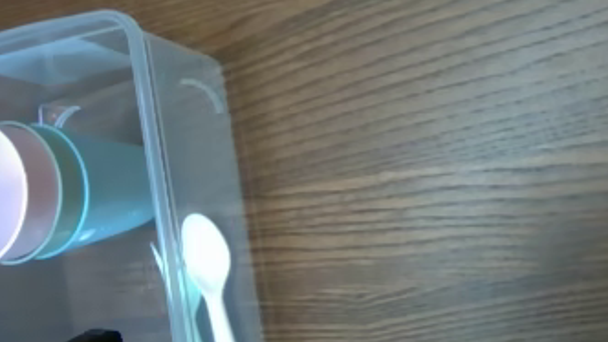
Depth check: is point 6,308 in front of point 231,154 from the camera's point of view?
no

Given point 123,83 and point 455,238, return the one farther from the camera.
point 123,83

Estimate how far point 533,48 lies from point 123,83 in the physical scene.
about 282 mm

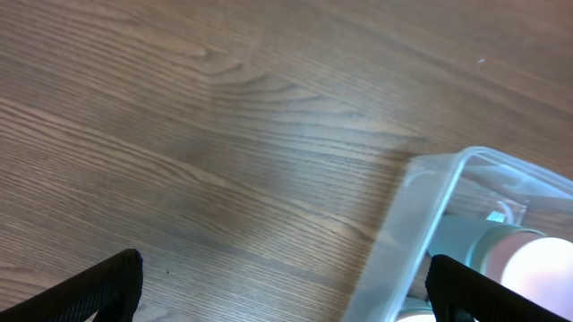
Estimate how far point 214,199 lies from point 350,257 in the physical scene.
about 169 mm

